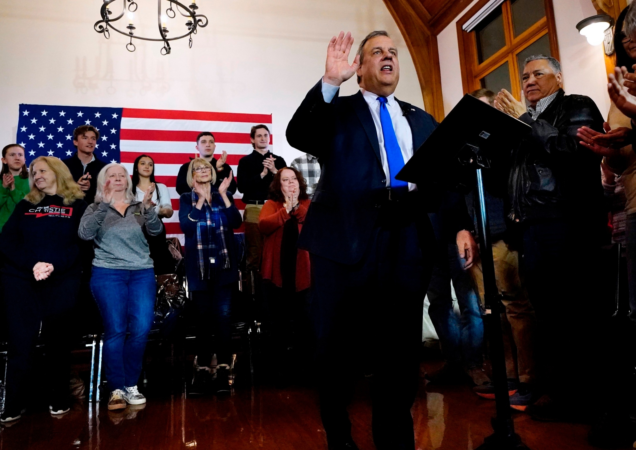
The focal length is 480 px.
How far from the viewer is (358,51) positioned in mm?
1754

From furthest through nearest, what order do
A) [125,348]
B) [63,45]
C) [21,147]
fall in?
[63,45] → [21,147] → [125,348]

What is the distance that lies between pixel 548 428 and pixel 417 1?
595cm

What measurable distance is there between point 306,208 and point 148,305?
1.28 m

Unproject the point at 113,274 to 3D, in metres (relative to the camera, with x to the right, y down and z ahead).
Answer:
(-1.24, 0.30, 2.91)

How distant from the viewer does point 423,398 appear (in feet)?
8.40

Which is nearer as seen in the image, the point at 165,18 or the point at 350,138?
the point at 350,138

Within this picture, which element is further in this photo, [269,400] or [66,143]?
[66,143]

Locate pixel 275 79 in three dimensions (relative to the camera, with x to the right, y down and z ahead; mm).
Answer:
(-532, -1812, 5969)

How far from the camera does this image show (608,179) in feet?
7.32

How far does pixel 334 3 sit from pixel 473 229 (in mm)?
5405

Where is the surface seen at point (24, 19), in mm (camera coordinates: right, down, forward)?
(-3250, -2269, 5309)

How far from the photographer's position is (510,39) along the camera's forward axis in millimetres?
5398

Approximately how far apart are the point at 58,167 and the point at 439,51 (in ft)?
17.2

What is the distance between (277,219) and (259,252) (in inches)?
29.6

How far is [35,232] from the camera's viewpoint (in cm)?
284

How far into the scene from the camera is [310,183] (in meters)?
4.55

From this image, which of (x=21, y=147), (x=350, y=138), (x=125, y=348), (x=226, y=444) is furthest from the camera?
(x=21, y=147)

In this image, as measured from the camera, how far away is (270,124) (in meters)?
5.84

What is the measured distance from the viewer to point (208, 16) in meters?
5.89

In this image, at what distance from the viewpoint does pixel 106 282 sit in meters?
2.89

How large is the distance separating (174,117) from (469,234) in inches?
178

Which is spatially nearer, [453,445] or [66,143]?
[453,445]
